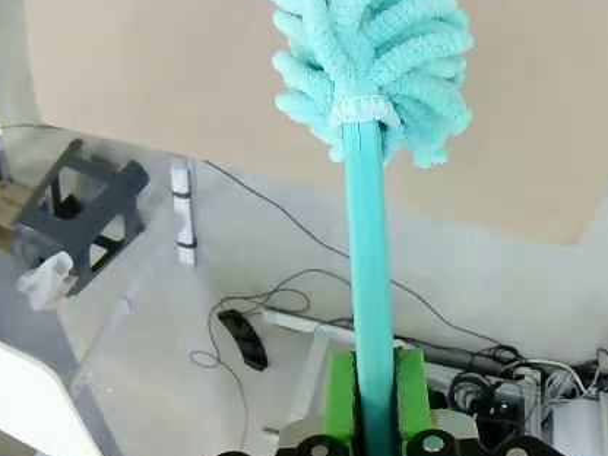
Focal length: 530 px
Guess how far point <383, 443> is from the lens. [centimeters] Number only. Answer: 12.5
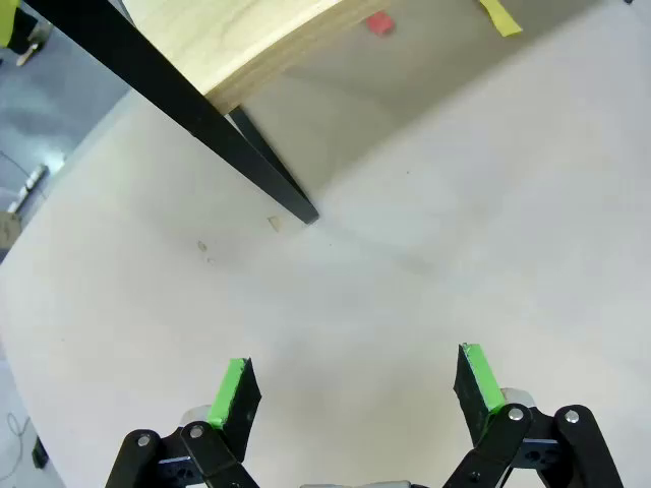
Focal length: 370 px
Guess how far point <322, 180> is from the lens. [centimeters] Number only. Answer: 25.9
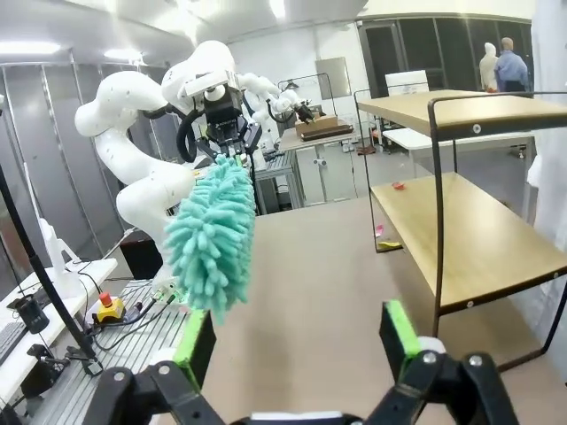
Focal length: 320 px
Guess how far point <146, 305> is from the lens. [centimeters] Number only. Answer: 94.6
